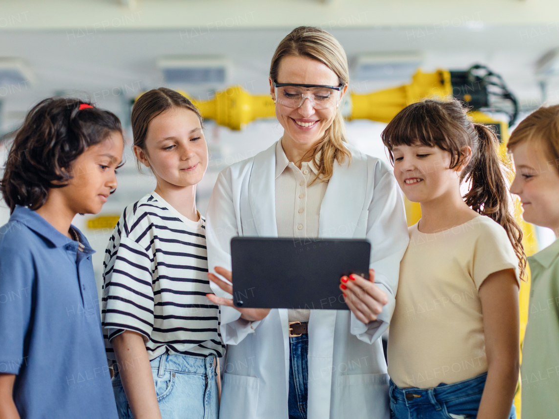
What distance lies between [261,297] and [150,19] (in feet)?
8.35

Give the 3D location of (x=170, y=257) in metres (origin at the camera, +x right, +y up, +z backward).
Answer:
(-0.27, -0.12, -1.14)

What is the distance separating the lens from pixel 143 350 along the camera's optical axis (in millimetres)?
1057

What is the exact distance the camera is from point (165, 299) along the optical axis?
111 cm

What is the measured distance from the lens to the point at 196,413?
1.09 m

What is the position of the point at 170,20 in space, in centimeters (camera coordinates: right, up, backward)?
(-69, 119, -295)

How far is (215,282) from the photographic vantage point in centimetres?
104

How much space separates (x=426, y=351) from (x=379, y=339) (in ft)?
0.49

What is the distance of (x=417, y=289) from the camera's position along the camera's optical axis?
108 centimetres

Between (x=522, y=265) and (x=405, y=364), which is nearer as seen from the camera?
(x=405, y=364)

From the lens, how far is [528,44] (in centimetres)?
336

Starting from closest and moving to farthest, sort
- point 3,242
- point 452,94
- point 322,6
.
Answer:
point 3,242 → point 452,94 → point 322,6

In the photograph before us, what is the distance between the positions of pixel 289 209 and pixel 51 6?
261 cm

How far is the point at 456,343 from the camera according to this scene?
3.33 ft

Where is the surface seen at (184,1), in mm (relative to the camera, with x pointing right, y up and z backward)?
(-602, 1316, -2940)

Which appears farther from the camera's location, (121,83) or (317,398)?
(121,83)

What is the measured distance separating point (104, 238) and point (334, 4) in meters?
2.86

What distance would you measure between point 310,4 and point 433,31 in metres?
0.85

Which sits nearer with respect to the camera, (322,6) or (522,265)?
(522,265)

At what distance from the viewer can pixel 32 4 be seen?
116 inches

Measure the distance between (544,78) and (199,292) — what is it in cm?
413

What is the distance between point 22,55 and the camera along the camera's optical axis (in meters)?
3.38

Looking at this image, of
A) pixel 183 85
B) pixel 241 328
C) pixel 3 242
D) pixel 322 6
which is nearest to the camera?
pixel 3 242
